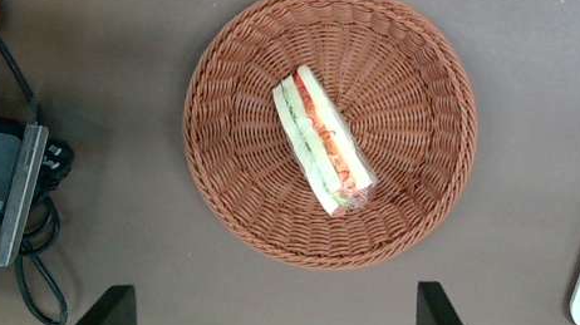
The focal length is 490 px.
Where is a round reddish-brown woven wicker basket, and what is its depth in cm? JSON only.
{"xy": [249, 218], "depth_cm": 51.9}
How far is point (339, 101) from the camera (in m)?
0.518
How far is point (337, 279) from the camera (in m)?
0.574
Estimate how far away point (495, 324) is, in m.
0.586
